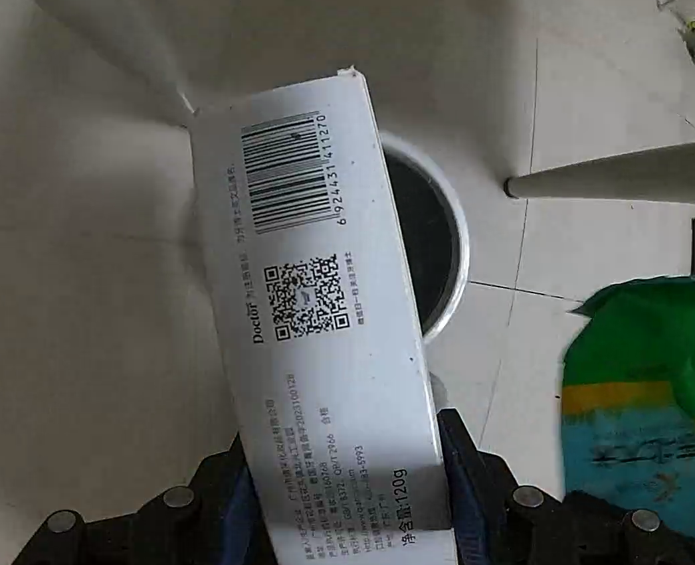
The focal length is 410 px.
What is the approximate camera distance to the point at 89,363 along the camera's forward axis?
578mm

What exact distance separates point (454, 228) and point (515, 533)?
0.362 metres

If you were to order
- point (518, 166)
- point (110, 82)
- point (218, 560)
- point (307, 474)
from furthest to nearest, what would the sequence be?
1. point (518, 166)
2. point (110, 82)
3. point (307, 474)
4. point (218, 560)

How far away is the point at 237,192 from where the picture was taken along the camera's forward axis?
0.107 m

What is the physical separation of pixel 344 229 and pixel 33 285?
2.221 feet

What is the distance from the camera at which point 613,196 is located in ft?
1.486

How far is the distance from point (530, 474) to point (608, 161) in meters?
0.703

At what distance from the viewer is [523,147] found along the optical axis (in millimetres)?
705

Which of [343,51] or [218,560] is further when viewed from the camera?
[343,51]

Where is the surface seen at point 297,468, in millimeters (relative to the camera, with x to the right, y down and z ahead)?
(-13, 48, 100)

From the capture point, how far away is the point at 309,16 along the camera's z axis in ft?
1.952

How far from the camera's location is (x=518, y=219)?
2.359ft

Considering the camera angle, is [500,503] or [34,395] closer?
[500,503]

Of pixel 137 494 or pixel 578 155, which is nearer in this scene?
pixel 137 494

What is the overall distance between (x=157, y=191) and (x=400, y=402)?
0.589 metres

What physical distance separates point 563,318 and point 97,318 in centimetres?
86.4

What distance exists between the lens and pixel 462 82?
0.665 m

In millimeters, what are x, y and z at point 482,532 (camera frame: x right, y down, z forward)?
(29, 52, 73)

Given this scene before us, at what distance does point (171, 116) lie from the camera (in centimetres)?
56.8

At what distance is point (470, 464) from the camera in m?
0.095

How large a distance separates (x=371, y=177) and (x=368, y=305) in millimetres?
34

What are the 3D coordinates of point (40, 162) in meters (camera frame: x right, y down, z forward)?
(-0.500, -0.207, 0.524)

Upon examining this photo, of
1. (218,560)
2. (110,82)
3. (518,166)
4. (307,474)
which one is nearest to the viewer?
(218,560)
